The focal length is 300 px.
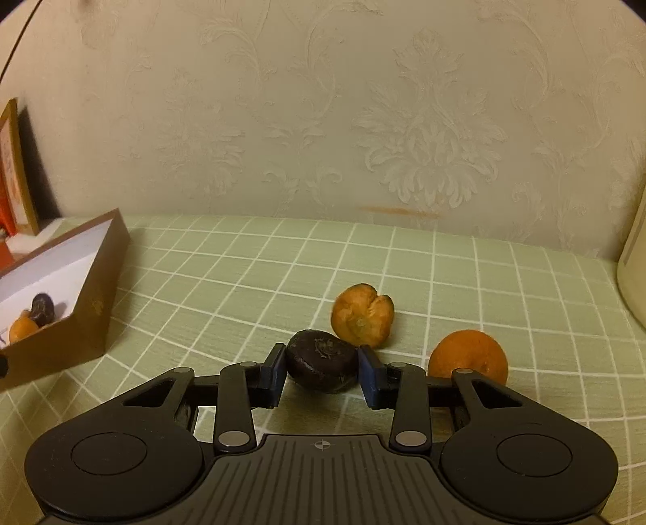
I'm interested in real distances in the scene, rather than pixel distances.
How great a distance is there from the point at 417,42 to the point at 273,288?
0.24 m

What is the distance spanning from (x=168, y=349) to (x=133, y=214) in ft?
1.07

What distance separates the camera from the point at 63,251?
1.012ft

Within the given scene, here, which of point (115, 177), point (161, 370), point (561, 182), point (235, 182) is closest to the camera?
point (161, 370)

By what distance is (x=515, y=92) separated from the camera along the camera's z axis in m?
0.18

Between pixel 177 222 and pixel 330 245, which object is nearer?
pixel 330 245

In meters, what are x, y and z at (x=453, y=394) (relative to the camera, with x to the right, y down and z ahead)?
(0.042, 0.035, 0.083)

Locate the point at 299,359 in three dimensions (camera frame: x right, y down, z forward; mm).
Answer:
(-9, 35, 131)

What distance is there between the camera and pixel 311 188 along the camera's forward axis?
1.035ft

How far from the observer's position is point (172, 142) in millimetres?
327

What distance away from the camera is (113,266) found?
26.7cm

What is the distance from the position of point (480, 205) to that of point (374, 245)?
0.12 meters

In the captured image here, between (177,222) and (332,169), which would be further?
(177,222)

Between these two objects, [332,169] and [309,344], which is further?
[332,169]

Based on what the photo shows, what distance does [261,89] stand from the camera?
0.26 meters

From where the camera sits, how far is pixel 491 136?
21.7 cm

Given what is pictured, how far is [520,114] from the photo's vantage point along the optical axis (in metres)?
0.19

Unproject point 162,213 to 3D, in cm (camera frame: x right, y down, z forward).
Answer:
(-23.8, -10.3, 41.0)

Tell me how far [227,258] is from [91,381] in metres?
0.17

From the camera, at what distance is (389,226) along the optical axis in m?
0.31

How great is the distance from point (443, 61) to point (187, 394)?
0.28 m

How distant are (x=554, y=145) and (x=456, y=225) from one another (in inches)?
5.34

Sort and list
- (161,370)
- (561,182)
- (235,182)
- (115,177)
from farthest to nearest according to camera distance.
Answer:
(115,177)
(235,182)
(561,182)
(161,370)
